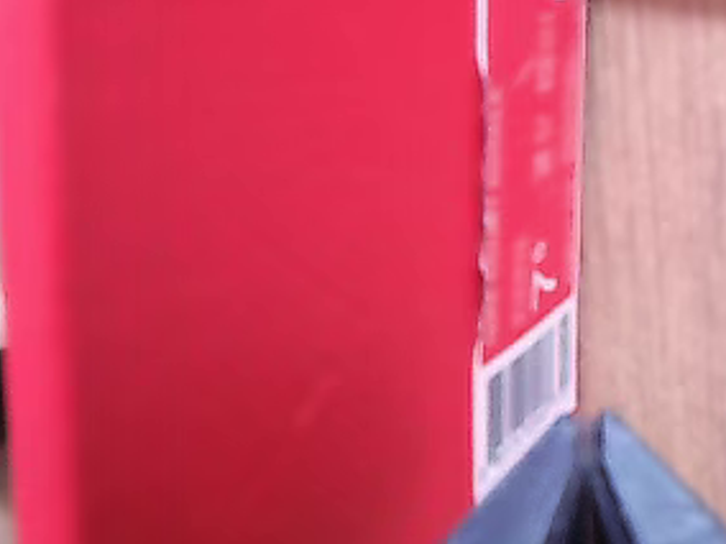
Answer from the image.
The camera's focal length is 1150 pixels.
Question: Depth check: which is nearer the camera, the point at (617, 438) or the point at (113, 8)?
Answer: point at (113, 8)

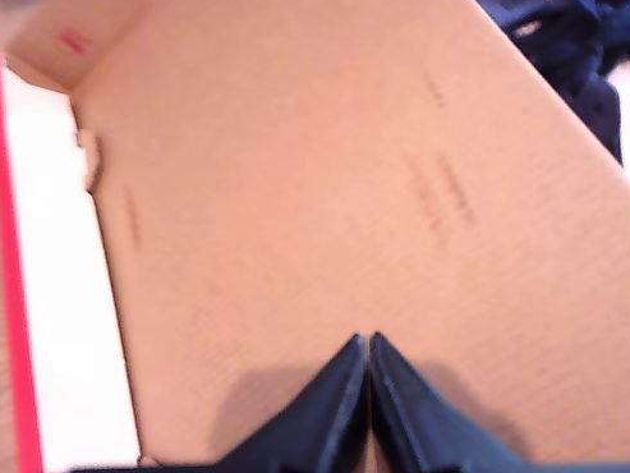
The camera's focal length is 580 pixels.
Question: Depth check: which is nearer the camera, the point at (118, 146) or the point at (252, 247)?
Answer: point at (252, 247)

